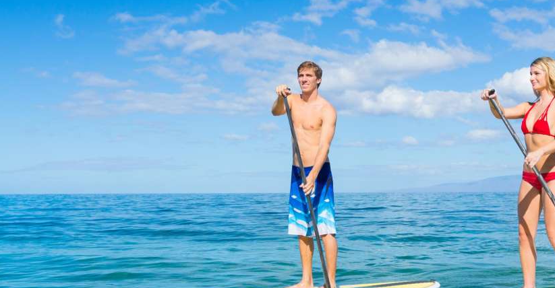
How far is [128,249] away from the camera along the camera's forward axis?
1305 centimetres

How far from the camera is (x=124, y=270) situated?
994cm

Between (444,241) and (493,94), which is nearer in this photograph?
(493,94)

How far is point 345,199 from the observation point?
5022cm

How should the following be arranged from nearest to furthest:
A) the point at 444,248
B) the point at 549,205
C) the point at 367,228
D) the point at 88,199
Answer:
the point at 549,205 < the point at 444,248 < the point at 367,228 < the point at 88,199

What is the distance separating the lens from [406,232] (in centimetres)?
1623

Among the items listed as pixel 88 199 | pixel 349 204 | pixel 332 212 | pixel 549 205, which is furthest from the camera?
pixel 88 199

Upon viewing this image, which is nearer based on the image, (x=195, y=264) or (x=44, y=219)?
(x=195, y=264)

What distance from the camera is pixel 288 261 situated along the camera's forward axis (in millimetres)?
10845

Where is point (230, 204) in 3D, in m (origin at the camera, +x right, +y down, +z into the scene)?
(-2.96, 3.86, 36.68)

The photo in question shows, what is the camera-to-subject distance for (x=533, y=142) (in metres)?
5.60

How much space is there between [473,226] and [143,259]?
10.8 metres

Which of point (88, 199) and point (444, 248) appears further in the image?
point (88, 199)

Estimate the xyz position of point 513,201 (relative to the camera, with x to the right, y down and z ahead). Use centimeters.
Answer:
(1648, 403, 3928)

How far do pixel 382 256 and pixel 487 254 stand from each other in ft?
6.87

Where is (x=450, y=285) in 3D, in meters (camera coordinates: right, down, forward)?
(2.51, 2.06, 8.24)

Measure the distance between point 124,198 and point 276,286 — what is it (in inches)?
2144

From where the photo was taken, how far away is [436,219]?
20.8 metres

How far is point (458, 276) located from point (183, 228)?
11.2 meters

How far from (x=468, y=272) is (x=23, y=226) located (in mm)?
15973

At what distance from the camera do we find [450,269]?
31.8ft

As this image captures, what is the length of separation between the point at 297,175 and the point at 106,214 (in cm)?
2215

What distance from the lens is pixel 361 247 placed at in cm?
1281
